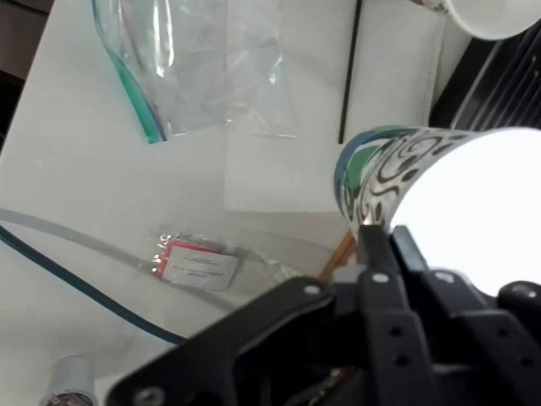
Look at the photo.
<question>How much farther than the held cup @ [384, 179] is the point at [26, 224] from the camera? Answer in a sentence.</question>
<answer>From the viewpoint, the point at [26, 224] is farther than the held cup @ [384, 179] by approximately 22.8 centimetres.</answer>
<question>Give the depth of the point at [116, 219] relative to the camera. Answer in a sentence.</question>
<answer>The photo places the point at [116, 219] at a depth of 42.5 centimetres.</answer>
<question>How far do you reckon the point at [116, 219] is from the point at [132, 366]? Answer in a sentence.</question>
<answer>The point at [132, 366] lies at a distance from the point at [116, 219] of about 17.2 centimetres.</answer>
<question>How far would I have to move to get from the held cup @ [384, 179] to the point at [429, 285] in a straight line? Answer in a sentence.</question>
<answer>The direct distance between the held cup @ [384, 179] and the point at [429, 285] works out to 6.8 centimetres.</answer>
